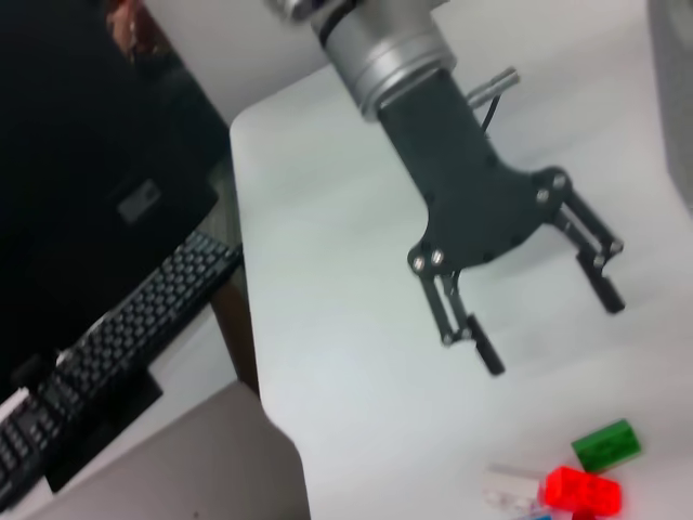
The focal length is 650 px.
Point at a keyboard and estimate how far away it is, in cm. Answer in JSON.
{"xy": [109, 359], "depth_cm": 85.8}
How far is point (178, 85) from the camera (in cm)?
232.2
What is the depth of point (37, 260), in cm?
70.8
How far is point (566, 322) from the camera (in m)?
0.41
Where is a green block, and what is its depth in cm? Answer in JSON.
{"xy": [606, 444], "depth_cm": 34.7}
